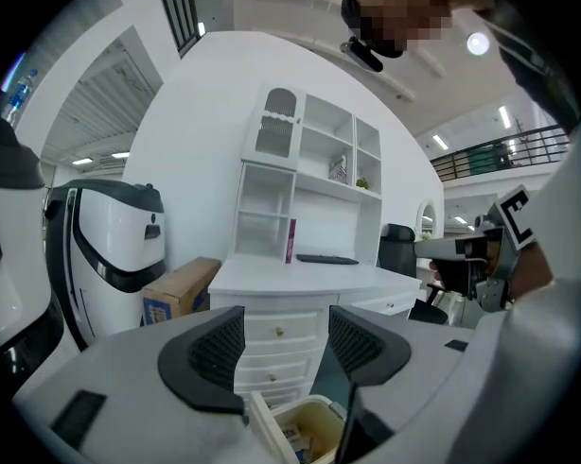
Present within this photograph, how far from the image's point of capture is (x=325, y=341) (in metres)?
0.43

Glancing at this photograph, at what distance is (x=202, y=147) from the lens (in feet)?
3.00

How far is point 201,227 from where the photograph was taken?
937 mm

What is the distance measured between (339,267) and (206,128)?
1.44 m

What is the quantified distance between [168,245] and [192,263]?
37.2 cm

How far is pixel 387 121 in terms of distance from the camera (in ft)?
4.50

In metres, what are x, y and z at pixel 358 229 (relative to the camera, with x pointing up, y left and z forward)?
(0.026, -0.597, 1.194)

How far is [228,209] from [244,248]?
0.31 metres

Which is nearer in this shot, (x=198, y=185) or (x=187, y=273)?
(x=187, y=273)

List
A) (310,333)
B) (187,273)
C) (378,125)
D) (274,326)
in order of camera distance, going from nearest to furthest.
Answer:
(274,326)
(310,333)
(187,273)
(378,125)

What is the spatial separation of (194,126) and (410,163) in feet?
7.98

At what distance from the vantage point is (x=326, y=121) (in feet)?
3.38

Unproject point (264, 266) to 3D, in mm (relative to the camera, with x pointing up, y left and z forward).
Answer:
(-156, 116, 616)

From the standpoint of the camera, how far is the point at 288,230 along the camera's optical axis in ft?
2.47

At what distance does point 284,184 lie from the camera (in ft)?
3.10

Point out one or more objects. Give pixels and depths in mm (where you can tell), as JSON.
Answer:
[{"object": "cardboard box", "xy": [179, 286], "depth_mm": 424}, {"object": "bin", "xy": [321, 418]}]

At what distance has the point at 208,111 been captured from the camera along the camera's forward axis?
0.90 metres

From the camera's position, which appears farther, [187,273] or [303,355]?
[187,273]
